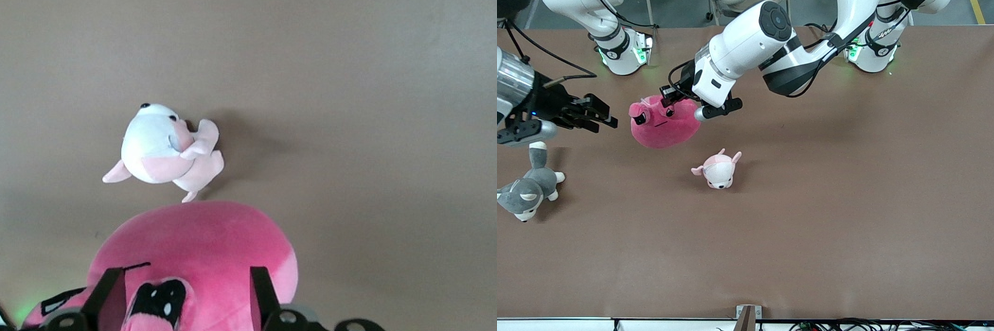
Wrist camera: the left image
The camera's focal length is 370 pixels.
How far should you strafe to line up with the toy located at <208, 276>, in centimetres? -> 1.0 centimetres to the right.
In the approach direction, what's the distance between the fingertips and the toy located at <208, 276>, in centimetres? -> 3.6 centimetres.
